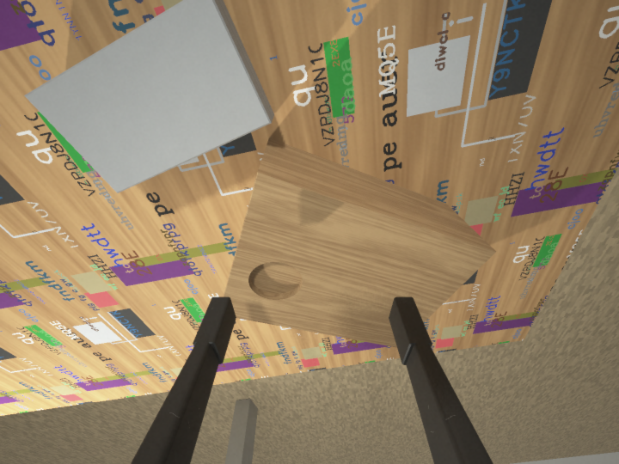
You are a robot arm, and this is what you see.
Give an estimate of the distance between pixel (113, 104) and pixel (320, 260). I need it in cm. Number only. 13
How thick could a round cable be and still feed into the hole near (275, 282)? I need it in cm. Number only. 3
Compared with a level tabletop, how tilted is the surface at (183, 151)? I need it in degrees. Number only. 0
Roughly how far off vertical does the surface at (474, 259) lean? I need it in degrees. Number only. 90
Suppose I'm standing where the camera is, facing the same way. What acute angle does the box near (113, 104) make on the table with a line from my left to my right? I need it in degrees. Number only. 22
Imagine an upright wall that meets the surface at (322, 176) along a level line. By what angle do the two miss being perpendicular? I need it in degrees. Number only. 90
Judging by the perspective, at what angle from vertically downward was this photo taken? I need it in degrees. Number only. 35
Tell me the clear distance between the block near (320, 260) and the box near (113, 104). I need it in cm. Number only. 1
